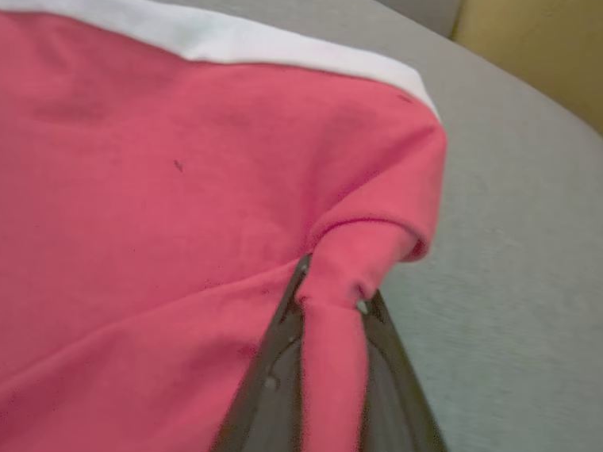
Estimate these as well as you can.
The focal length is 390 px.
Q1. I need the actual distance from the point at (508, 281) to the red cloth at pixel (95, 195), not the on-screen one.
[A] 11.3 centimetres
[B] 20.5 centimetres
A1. B

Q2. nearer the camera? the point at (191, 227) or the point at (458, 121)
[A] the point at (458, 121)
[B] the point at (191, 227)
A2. B

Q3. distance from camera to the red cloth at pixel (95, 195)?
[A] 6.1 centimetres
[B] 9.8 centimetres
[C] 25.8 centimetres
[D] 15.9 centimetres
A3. D

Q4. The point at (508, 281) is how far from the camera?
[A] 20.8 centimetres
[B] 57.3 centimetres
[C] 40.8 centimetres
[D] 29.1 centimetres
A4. A

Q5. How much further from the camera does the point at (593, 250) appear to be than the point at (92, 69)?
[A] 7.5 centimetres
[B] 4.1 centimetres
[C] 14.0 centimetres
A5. A

